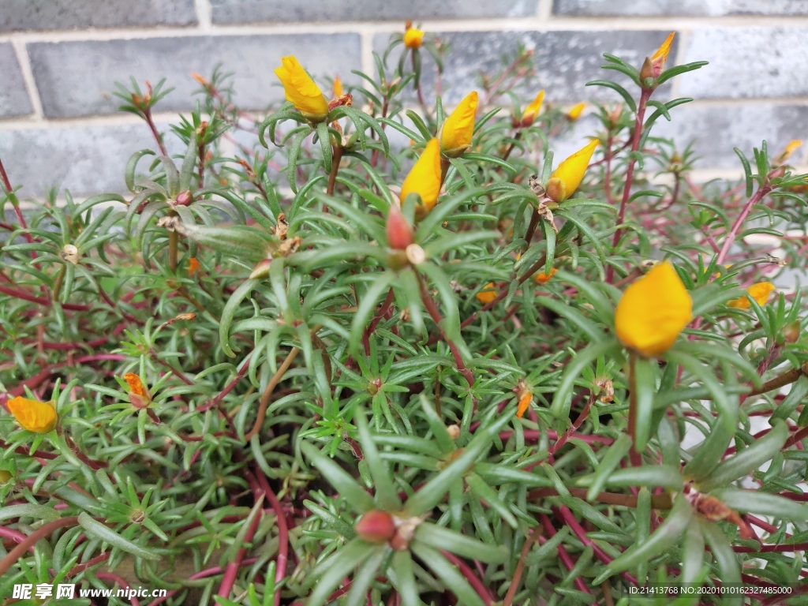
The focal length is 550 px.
What's the biggest dimension of the orange flower at pixel x=33, y=414? Use mm. Format: JSON
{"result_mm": 17}
From the image, estimate how long the gray brick at pixel x=176, y=63 really is. Use mm. Format: JSON
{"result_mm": 232}
Give me the width of the orange flower at pixel x=33, y=414, please. Use mm. Format: JSON
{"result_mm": 10}
How far from the camera would you say the gray brick at pixel x=176, y=63 is? Use mm. Format: JSON
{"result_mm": 394}
Compared to 40 mm, is the yellow flower at pixel x=652, y=311 wider? Format: JSON
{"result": false}
Next: the yellow flower at pixel x=652, y=311 or the orange flower at pixel x=33, y=414, which is closer to the camera? Format: JSON
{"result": "yellow flower"}
Please work out how wide the thin stem at pixel x=629, y=173 is. Use mm. Format: JSON
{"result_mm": 3}
